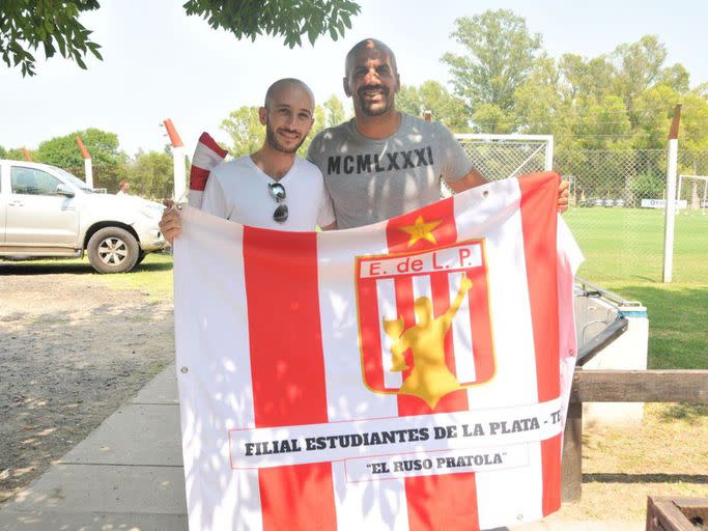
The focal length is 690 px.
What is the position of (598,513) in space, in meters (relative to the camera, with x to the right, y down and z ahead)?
(1.26, 1.28, 3.56)

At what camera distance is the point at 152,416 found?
16.5 ft

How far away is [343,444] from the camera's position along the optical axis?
2.74 meters

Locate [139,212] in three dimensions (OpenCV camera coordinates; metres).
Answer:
(-4.02, -1.00, 13.01)

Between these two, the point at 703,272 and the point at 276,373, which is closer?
the point at 276,373

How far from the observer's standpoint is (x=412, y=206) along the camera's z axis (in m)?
3.18

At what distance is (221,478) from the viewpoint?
273cm

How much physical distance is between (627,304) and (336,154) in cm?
253

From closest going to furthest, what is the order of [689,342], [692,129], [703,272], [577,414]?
[577,414] < [689,342] < [703,272] < [692,129]

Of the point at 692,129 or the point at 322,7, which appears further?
the point at 692,129

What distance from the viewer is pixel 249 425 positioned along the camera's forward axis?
2.75m

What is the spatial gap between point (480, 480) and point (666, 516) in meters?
0.95

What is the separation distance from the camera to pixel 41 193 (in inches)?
502

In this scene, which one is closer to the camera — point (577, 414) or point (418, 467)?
point (418, 467)

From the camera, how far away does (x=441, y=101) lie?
75.8 metres

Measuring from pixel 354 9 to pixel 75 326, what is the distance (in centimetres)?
610

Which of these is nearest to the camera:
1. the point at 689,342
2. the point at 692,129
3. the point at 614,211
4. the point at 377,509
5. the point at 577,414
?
the point at 377,509

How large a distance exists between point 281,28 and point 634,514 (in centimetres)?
319

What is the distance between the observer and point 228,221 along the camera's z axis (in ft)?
9.18

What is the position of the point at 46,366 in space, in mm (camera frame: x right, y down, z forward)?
(-2919, 958, 6581)

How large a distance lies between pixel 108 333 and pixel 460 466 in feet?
20.4

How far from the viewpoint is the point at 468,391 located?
2.79 m

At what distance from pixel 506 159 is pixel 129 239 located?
711 cm
